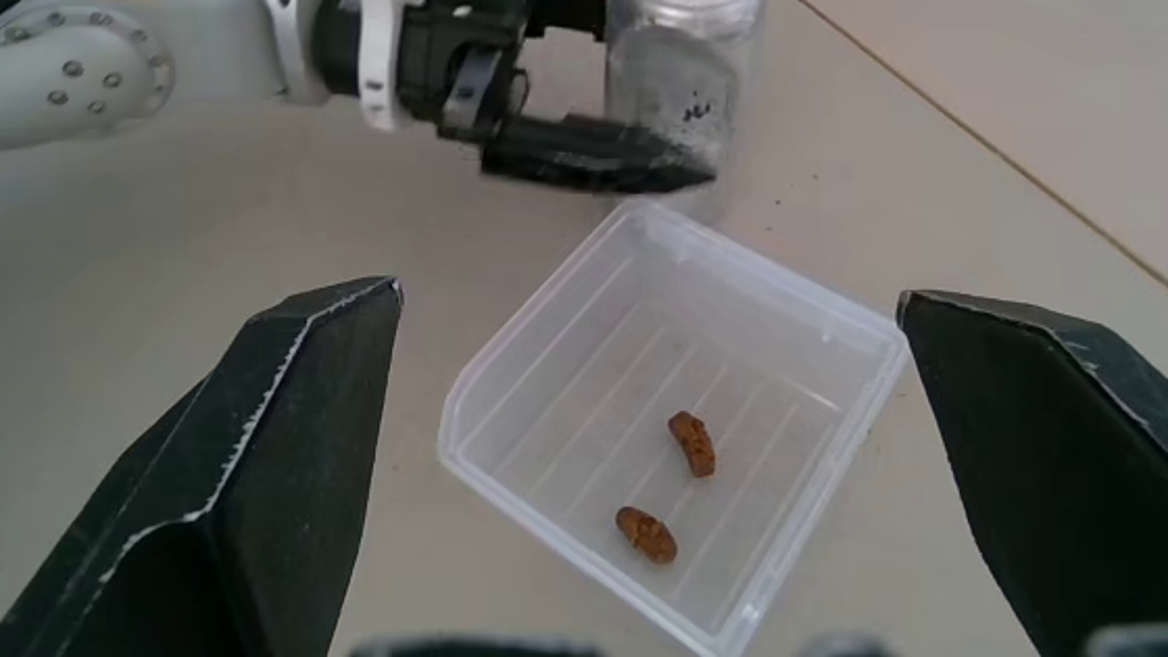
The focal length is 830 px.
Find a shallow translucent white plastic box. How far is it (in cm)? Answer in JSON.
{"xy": [664, 320], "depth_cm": 29.5}
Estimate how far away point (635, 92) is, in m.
0.278
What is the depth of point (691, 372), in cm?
28.2
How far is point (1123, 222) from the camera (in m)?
0.323
